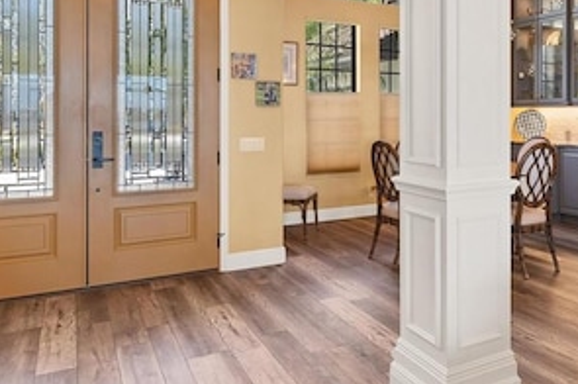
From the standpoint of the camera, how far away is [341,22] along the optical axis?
6.50m

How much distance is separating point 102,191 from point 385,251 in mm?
2558

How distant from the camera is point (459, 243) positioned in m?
2.32

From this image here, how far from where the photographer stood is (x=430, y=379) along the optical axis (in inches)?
95.5

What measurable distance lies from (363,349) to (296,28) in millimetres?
4216

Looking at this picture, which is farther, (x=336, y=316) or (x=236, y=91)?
(x=236, y=91)

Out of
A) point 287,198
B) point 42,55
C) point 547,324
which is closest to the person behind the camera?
point 547,324

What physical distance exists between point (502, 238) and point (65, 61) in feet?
11.0

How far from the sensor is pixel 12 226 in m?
4.24

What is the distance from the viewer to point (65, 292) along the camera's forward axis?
4437 mm

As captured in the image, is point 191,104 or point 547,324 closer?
point 547,324

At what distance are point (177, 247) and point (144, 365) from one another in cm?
161

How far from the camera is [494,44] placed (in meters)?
2.28

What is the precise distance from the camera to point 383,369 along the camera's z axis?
2.90 metres

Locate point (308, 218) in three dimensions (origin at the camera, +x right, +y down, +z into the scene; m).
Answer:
(0.28, 0.29, 6.70)

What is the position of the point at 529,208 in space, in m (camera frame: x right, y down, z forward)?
(2.05, 0.14, 4.37)

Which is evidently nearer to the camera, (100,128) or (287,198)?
(100,128)

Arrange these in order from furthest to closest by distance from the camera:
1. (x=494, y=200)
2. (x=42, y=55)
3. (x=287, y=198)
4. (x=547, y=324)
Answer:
(x=287, y=198) → (x=42, y=55) → (x=547, y=324) → (x=494, y=200)

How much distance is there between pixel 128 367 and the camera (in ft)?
10.4

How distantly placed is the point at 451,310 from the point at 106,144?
9.93ft

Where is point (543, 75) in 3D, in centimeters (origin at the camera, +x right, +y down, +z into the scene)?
(318, -144, 620)

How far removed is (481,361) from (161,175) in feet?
9.86

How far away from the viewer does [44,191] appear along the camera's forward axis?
169 inches
